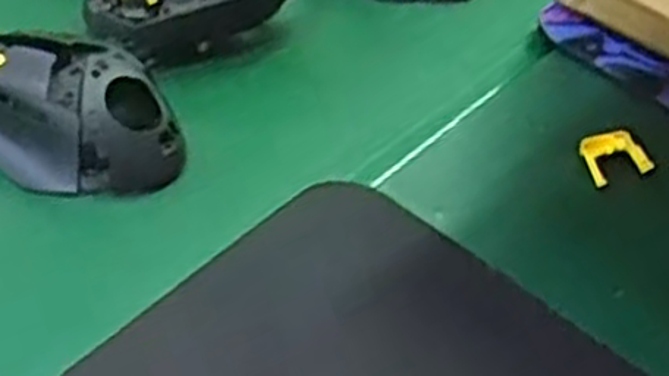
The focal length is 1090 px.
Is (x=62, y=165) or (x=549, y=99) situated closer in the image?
(x=62, y=165)

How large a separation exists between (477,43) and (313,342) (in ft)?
0.698

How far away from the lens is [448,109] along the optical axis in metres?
0.514

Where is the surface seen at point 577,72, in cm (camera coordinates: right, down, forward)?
(11.6, -5.5, 53.5)

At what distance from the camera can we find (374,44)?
0.548 m

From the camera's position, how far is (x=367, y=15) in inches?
22.28

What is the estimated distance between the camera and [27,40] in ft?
1.545

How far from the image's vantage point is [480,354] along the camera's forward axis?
0.411 metres

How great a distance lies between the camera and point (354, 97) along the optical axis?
0.518m

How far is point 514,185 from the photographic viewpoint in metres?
0.481

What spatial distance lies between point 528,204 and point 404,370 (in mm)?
111

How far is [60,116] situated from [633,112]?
259 millimetres

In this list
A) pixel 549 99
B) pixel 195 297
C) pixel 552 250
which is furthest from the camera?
pixel 549 99

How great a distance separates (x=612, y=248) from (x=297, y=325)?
141 millimetres

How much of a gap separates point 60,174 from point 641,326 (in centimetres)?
23.9

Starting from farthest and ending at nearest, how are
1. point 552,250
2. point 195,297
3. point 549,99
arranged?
point 549,99 → point 552,250 → point 195,297

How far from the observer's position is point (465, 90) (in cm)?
52.3

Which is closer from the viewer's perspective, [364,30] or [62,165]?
[62,165]

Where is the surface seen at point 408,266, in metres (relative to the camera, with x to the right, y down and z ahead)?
(0.029, 0.031, 0.433)

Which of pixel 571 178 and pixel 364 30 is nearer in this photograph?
pixel 571 178

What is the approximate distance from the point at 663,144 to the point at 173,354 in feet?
0.807

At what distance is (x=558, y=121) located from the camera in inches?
19.87

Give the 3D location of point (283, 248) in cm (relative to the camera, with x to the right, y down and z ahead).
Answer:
(-2.0, 2.4, 42.5)
